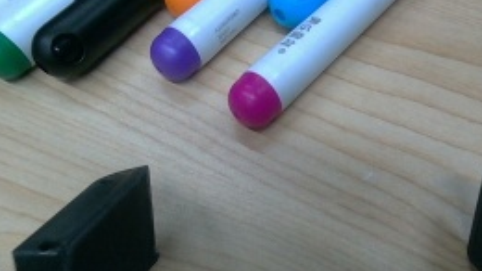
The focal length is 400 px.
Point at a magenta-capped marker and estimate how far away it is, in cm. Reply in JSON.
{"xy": [316, 54], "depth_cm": 11.7}
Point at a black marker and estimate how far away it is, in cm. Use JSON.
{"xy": [97, 15], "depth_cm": 12.1}
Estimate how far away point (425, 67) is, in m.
0.129
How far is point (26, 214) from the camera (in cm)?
10.8
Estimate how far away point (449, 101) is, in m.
0.123
